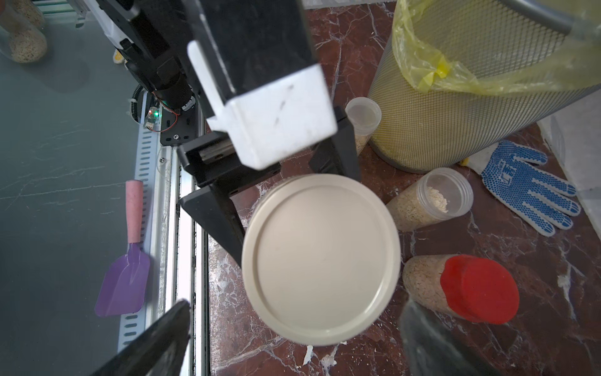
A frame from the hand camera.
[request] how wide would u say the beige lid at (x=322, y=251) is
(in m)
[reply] approx. 0.080 m
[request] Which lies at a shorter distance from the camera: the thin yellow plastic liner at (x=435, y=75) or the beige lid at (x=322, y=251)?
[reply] the beige lid
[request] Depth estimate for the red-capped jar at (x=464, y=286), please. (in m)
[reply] approx. 0.238 m
